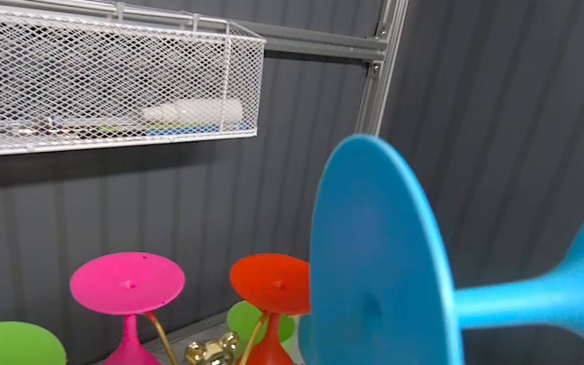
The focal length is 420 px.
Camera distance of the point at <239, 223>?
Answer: 29.5 in
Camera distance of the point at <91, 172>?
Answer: 20.9 in
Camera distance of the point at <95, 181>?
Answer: 21.2 in
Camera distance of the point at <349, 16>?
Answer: 30.8 in
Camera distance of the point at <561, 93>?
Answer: 26.4 in
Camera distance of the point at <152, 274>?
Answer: 11.7 in
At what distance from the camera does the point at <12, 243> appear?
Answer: 19.1 in
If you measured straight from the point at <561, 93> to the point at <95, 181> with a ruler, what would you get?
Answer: 26.4 in
